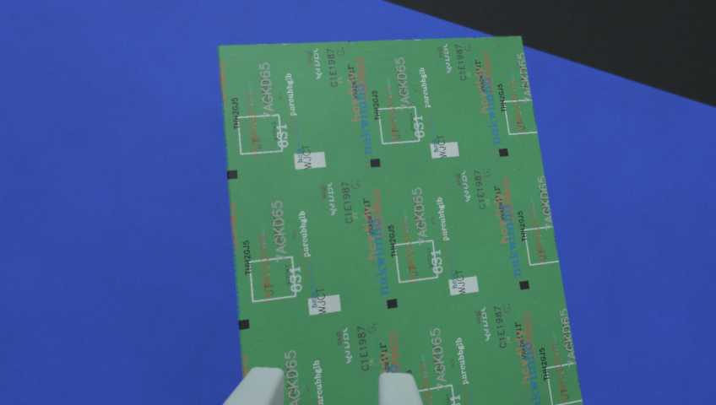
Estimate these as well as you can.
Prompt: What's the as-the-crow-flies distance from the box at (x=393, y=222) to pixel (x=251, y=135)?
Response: About 68 mm.

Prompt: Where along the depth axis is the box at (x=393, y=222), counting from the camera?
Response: About 153 mm.

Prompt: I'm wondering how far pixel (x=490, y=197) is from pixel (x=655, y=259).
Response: About 166 mm.

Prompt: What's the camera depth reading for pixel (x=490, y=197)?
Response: About 160 mm.

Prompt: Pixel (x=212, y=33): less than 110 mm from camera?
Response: No.

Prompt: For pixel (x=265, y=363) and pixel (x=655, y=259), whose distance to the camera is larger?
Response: Pixel (x=655, y=259).

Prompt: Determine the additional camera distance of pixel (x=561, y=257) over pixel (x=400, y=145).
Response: About 77 mm.

